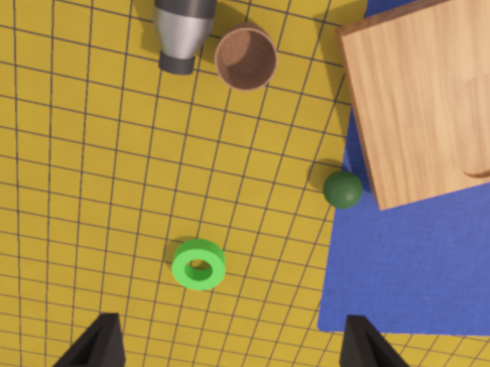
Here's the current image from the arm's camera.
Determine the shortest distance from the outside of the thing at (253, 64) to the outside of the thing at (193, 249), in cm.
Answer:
approximately 19 centimetres
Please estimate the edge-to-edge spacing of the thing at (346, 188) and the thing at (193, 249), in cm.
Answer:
approximately 13 centimetres
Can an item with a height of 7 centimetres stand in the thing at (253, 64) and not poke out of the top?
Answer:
no
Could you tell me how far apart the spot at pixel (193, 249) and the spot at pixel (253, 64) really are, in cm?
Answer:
approximately 21 centimetres
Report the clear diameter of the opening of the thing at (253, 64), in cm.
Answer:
approximately 5 centimetres
